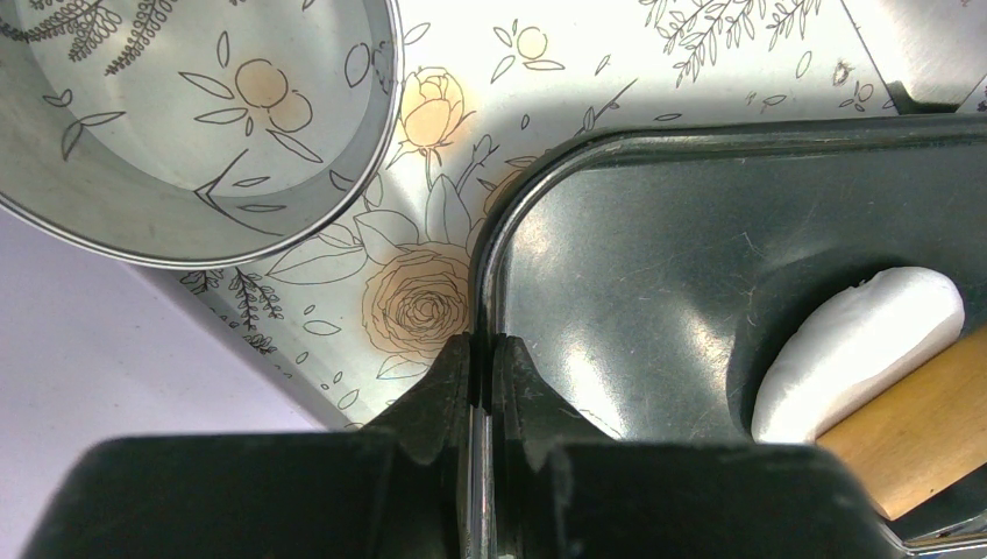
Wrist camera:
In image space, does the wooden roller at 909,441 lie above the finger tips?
no
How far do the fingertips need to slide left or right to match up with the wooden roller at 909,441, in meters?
0.166 m to the right
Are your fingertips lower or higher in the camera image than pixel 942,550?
higher
